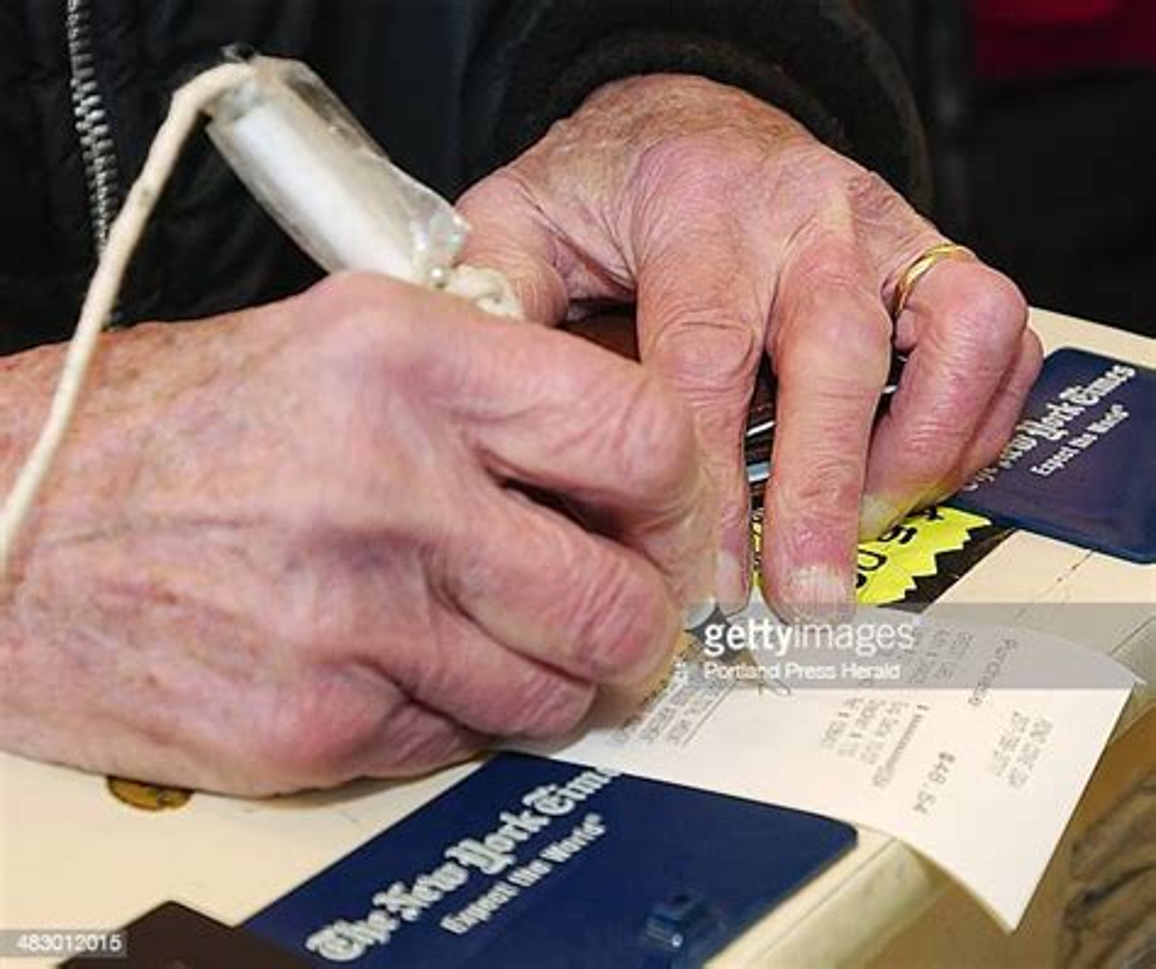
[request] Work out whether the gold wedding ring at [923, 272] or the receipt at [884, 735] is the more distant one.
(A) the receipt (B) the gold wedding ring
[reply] (B)
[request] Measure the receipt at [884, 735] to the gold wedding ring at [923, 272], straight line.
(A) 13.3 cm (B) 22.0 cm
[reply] (A)
